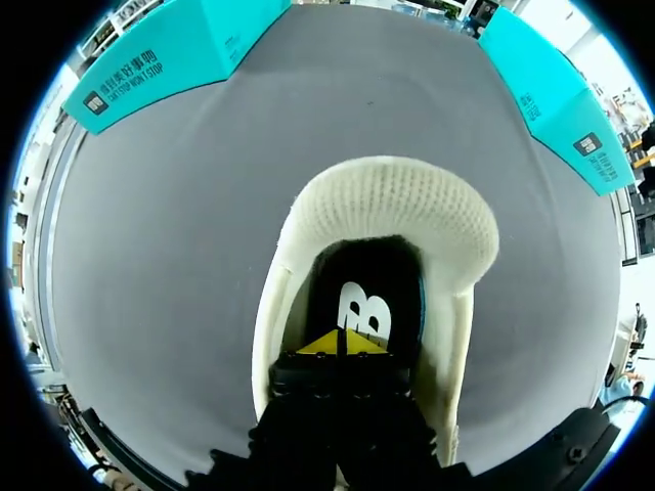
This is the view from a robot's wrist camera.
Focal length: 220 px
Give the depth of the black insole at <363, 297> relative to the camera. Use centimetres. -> Looks like 11.1 cm.
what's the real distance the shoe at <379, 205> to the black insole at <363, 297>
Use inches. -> Around 2.3 in.
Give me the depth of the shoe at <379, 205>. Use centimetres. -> Around 6.6 cm.
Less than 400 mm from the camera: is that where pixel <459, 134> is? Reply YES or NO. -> YES
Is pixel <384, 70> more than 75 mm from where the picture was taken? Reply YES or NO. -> YES
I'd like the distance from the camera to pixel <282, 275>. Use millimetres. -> Looks like 78 mm.
